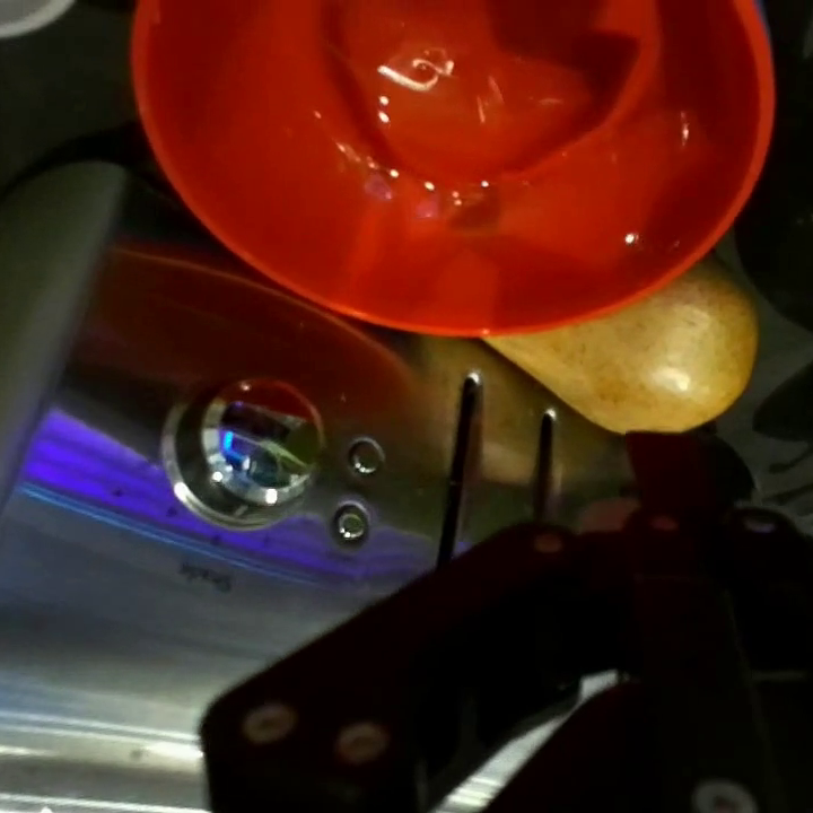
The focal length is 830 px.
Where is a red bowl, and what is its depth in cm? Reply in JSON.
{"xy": [462, 226], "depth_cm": 23.8}
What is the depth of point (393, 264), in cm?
23.3
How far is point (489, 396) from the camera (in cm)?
26.3
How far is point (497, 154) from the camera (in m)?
0.233
